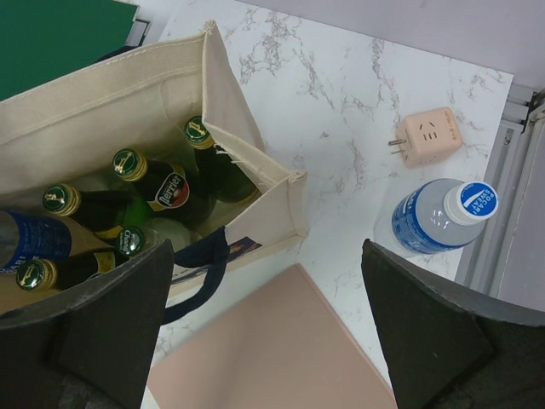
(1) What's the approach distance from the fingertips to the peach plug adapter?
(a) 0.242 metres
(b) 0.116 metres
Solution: (a)
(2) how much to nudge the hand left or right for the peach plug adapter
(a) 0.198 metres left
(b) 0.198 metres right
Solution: (b)
